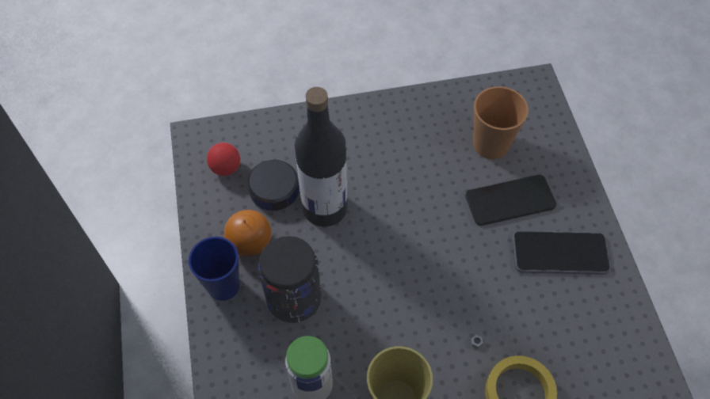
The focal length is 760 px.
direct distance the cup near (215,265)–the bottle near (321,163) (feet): 0.8
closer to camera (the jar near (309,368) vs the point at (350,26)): jar near (309,368)
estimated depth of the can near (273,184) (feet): 4.1
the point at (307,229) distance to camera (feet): 4.1
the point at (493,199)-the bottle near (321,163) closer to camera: bottle near (321,163)
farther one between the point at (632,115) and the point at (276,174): point at (632,115)
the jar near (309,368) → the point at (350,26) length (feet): 5.0
